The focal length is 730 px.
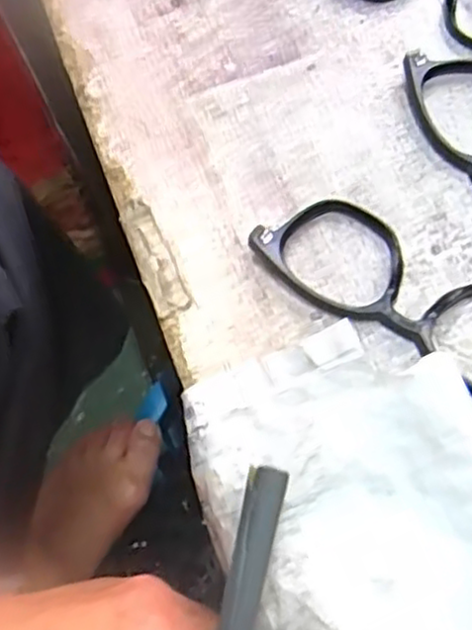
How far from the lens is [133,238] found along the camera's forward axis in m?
0.318

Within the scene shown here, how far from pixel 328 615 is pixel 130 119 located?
0.230 meters

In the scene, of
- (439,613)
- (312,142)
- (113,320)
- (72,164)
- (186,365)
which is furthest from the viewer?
(72,164)

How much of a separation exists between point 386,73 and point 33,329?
20.8 centimetres

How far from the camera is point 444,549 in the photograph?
260mm

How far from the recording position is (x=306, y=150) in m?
0.332

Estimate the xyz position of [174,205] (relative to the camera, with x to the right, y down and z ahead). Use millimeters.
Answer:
(-28, -50, 328)

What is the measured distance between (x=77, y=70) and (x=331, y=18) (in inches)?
5.05

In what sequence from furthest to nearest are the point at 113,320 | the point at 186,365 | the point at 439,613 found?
the point at 113,320, the point at 186,365, the point at 439,613

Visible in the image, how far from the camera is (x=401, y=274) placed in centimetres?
29.9

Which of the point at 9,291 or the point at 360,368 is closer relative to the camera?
the point at 360,368

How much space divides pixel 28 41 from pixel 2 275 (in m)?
0.469

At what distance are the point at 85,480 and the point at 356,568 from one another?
0.350 metres

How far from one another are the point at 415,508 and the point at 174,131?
0.647 feet

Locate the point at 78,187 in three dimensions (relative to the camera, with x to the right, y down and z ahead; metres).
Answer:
(-0.189, -0.154, 0.882)

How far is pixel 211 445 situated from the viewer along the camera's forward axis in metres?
0.286

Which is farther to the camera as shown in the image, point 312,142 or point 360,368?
point 312,142

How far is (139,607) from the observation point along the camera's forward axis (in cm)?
27.0

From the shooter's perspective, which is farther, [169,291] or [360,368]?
[169,291]

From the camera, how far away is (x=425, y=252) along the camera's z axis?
1.018 feet

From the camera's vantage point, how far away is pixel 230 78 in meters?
0.348

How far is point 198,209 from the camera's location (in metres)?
0.324

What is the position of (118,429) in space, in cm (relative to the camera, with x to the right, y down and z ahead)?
(-9.7, 9.4, 60.9)
